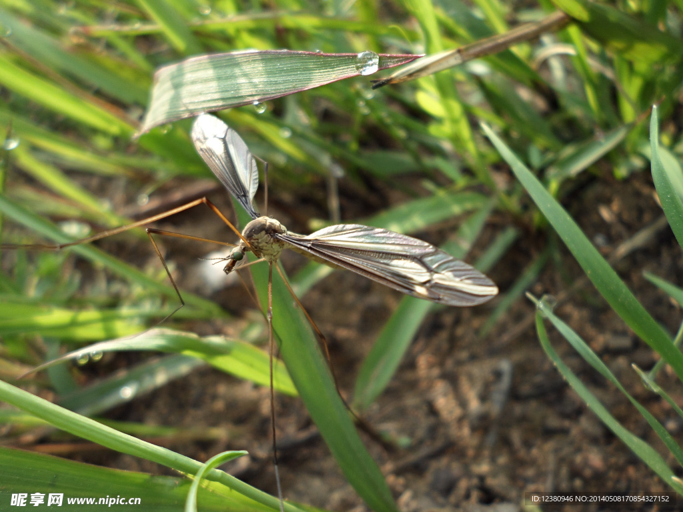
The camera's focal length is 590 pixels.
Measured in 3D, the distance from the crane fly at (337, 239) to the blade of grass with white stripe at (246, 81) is 2 centimetres.
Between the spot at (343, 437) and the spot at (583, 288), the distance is 4 centimetres.
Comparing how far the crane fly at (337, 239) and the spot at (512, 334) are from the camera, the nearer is the crane fly at (337, 239).
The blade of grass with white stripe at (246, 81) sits 6 centimetres from the camera.
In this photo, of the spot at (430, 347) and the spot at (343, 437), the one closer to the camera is the spot at (343, 437).
